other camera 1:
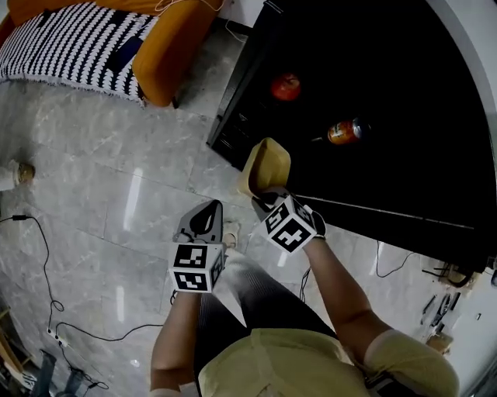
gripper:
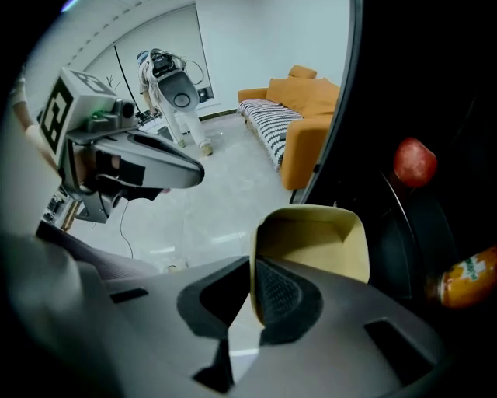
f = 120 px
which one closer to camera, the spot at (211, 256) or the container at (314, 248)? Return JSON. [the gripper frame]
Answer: {"answer": "container at (314, 248)"}
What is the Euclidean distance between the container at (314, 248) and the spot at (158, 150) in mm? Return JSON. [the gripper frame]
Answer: {"answer_mm": 206}
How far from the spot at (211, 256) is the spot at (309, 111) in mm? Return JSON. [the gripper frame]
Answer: {"answer_mm": 1217}
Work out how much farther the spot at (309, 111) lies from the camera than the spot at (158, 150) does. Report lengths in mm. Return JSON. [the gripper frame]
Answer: {"answer_mm": 634}
